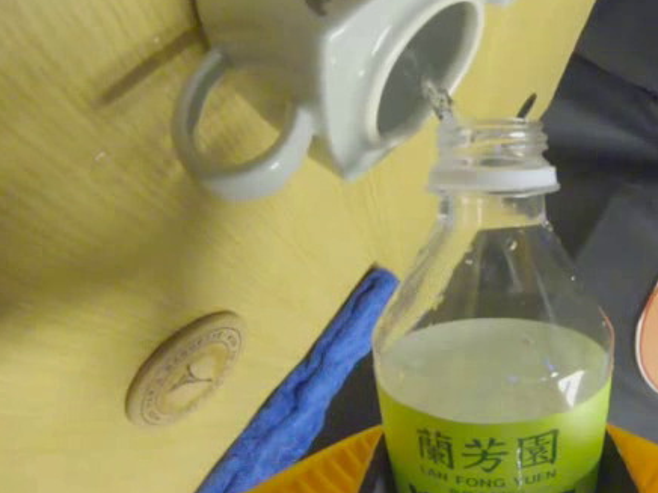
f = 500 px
The estimated depth of the point at (645, 177) from the camera is 738 mm.
The scene depth at the point at (510, 475) is 92 mm.
The point at (657, 249) lies at a distance from the point at (608, 64) of about 471 mm.
Looking through the camera, the point at (657, 249) is about 679 mm away.
The real-world distance between the point at (445, 350) and the point at (498, 370) is approximately 12 mm.
The real-world distance between the point at (645, 177) and the point at (510, 475) is approximately 863 mm.
